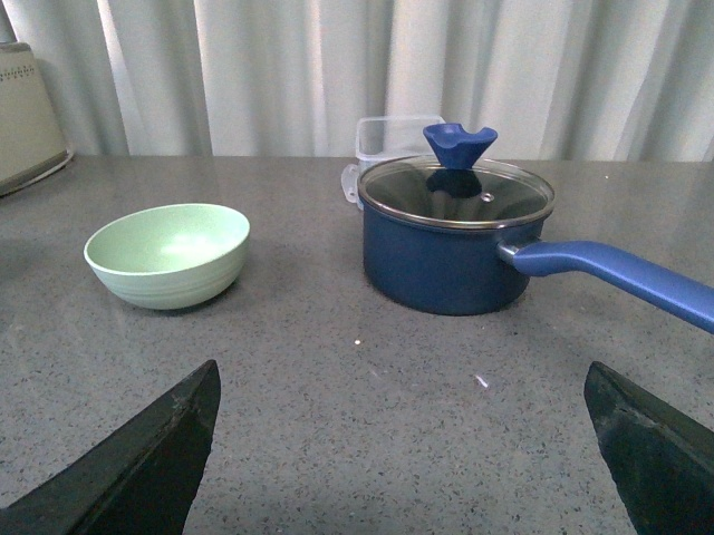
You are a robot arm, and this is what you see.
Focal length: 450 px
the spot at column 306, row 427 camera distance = 278 millimetres
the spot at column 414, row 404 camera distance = 295 millimetres
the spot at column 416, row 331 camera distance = 362 millimetres
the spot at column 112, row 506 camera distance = 63 millimetres
